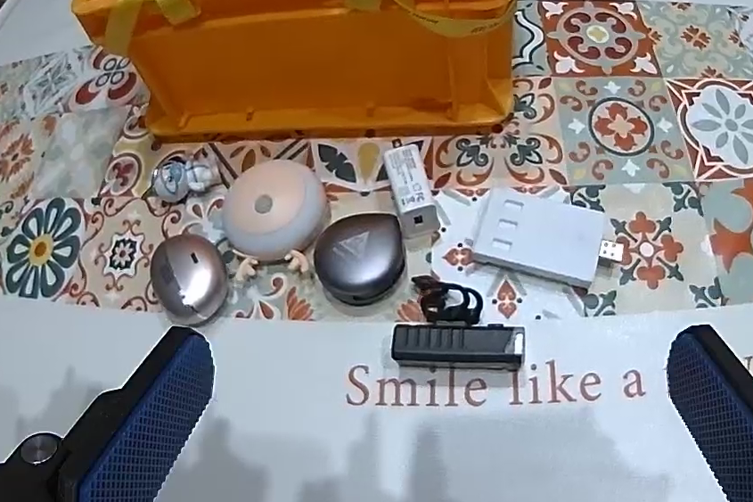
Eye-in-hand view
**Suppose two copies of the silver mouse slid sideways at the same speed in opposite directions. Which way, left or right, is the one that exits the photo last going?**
right

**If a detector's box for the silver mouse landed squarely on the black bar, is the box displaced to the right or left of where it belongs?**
right

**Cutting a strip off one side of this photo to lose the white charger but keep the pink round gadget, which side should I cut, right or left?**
right

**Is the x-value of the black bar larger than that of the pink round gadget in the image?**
yes

